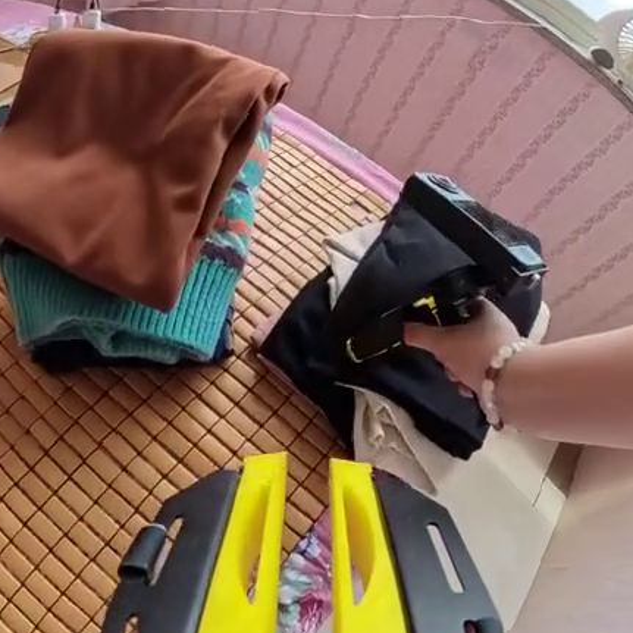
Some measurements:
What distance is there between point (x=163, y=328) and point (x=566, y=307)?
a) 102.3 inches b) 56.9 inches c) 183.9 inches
b
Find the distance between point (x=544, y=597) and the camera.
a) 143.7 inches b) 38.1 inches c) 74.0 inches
b
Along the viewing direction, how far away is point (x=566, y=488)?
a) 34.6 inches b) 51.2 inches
b
